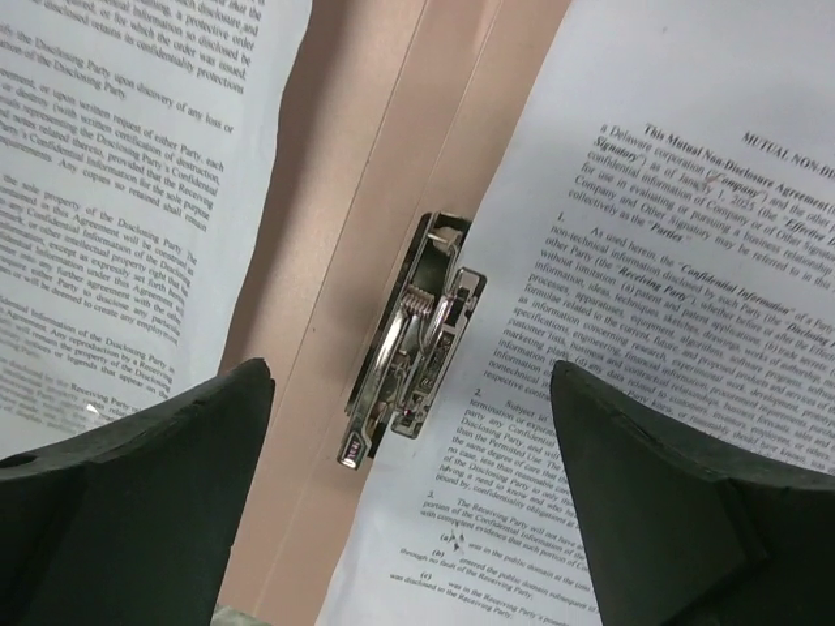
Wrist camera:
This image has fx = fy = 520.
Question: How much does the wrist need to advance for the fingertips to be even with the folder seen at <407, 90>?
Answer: The folder seen at <407, 90>: 8 cm.

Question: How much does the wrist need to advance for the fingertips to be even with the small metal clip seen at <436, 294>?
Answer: The small metal clip seen at <436, 294>: 4 cm.

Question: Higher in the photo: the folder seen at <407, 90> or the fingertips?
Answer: In the photo, the folder seen at <407, 90> appears higher than the fingertips.

